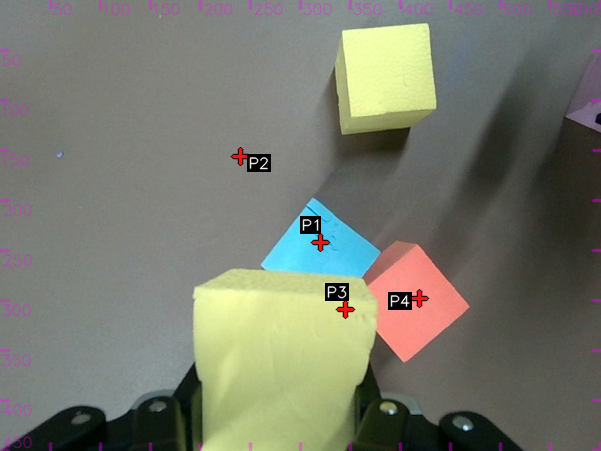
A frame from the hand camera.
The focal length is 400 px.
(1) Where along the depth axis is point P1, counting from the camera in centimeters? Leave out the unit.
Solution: 27.8
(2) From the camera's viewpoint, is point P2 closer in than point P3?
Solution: no
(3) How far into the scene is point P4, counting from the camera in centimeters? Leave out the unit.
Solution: 27.8
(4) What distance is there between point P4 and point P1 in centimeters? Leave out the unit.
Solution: 7.9
